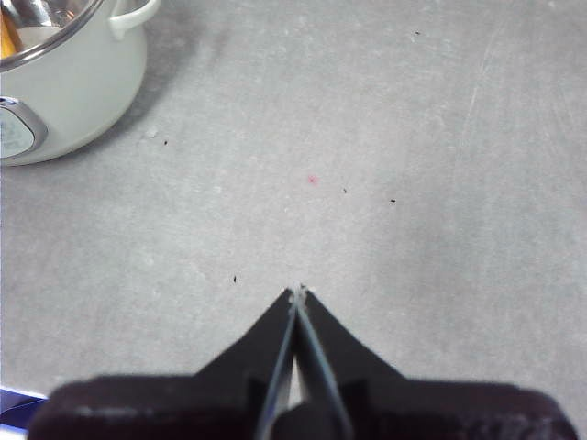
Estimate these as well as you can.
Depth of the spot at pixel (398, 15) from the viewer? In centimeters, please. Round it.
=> approx. 55 centimeters
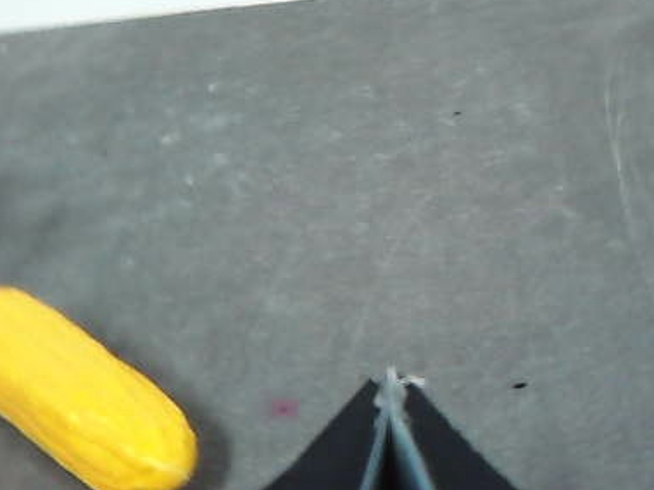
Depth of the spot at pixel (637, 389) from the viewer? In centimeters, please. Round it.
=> approx. 28 centimeters
